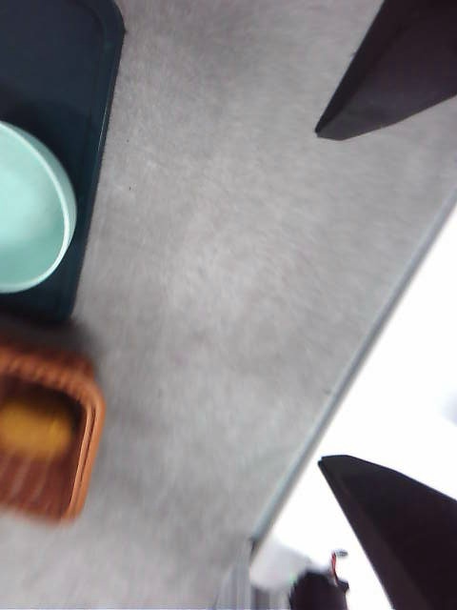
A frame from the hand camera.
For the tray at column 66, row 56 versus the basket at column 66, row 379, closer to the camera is the tray.
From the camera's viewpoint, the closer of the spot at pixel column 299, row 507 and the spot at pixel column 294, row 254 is the spot at pixel column 294, row 254.
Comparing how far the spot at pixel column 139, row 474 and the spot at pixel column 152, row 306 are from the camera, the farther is the spot at pixel column 139, row 474.
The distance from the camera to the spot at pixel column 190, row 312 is 374 millimeters.
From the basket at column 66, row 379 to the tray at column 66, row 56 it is 236 millimeters.
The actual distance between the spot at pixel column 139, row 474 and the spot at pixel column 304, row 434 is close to 187 millimeters.
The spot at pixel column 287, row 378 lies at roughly 397 millimeters from the camera.
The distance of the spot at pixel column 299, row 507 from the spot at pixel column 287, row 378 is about 172 millimeters.
